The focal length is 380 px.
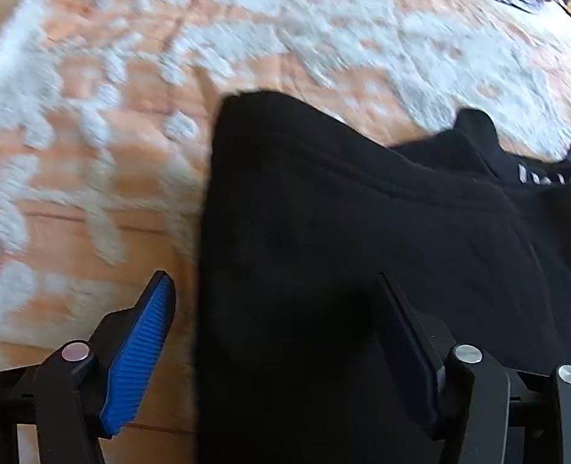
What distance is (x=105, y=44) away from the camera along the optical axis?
0.644 feet

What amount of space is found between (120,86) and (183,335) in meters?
0.139

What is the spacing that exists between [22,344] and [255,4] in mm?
278

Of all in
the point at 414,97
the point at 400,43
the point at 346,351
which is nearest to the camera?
the point at 346,351

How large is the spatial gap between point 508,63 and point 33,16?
43.0cm

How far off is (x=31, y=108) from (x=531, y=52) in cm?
50.8

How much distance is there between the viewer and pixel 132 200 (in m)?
0.144

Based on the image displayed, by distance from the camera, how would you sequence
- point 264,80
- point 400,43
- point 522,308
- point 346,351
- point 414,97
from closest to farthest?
point 346,351, point 522,308, point 264,80, point 414,97, point 400,43

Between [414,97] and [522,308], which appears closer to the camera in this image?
[522,308]

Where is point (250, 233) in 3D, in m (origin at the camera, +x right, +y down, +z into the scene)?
(-0.011, 0.001, 0.119)

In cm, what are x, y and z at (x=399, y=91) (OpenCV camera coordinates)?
(7.7, -9.1, 22.8)

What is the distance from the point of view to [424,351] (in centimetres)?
7.9

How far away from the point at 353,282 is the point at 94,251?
96 millimetres

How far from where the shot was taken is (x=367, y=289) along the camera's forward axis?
119 millimetres

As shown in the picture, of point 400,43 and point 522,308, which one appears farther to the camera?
point 400,43

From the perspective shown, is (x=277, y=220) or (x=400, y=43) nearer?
(x=277, y=220)

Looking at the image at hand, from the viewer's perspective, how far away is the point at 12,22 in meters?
0.179

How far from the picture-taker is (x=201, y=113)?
17.9 cm

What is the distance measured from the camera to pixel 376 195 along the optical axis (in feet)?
0.451

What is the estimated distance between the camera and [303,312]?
0.113m

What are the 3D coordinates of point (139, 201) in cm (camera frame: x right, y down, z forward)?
(-5.9, -1.2, 14.5)

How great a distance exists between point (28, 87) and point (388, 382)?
0.227m

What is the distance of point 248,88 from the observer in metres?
0.198
